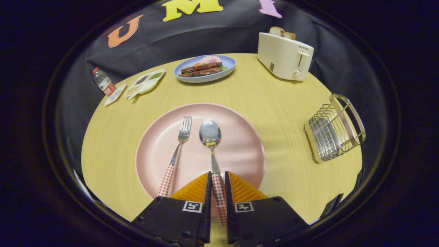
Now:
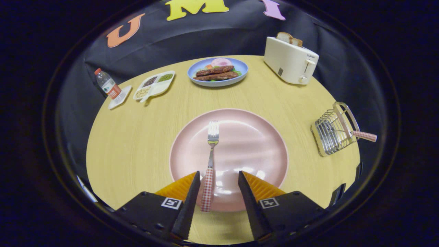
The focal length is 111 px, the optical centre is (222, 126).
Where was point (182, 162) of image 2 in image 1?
[150, 159]
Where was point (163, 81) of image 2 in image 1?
[153, 79]
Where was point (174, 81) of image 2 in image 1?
[162, 79]
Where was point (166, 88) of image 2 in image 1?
[153, 86]
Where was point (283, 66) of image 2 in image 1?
[274, 60]
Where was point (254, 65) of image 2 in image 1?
[246, 61]
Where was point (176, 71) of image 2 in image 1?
[166, 70]
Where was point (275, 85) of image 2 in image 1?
[265, 81]
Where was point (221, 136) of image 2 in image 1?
[192, 132]
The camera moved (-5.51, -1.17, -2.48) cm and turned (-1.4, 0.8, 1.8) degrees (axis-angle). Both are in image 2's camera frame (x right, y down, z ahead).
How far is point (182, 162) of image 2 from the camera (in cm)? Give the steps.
Match in image 1: (150, 159)
Lens distortion: too large to triangulate
Depth ≈ 18.3 cm
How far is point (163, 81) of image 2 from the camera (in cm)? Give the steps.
Match in image 1: (153, 79)
Lens distortion: too large to triangulate
Depth ≈ 33.0 cm
